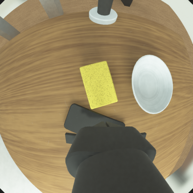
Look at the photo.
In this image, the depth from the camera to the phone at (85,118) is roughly 0.19 m.
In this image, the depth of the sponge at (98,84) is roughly 0.16 m.
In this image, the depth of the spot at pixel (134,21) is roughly 0.19 m.
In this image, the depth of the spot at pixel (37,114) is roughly 0.19 m.
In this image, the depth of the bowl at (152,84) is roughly 0.20 m.
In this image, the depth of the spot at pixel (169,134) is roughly 0.22 m.
